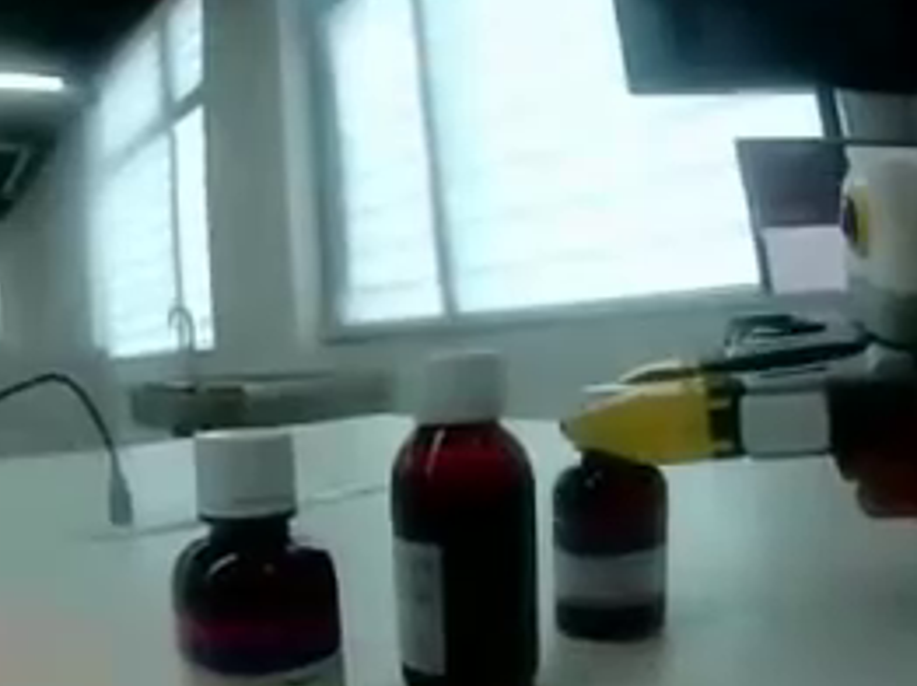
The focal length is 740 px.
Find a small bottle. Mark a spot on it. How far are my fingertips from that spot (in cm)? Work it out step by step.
Where the fingertips would meet: pixel (343, 685), depth ≈ 12.4 cm
Small bottle: pixel (463, 495), depth ≈ 22.2 cm
Forward = object depth - fingertip depth = 22.2 - 12.4 = 9.8 cm
Right of the fingertips ≈ 3.5 cm
Down from the fingertips ≈ -2.1 cm
Total distance = √(forward² + right² + down²) = √(9.8² + 3.5² + (-2.1)²) = 10.6 cm
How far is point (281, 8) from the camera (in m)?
2.31
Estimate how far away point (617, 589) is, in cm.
26.3
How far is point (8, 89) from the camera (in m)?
3.54
